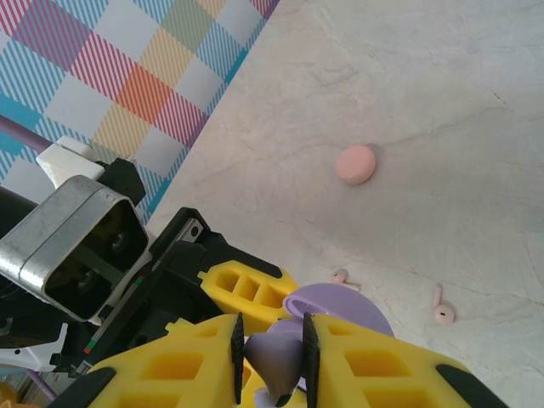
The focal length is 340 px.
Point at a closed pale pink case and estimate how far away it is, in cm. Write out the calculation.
Pixel: (355, 163)
Endpoints: (341, 179), (372, 149)
Size in pixels = √((372 - 341)² + (179 - 149)²) = 43 px
Actual size ≈ 4.9 cm
Distance = focal length × actual size / size in pixels = 340 × 4.9 / 43 = 38.7 cm
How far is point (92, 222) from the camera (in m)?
0.112
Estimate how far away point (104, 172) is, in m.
0.134
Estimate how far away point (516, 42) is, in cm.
33.7
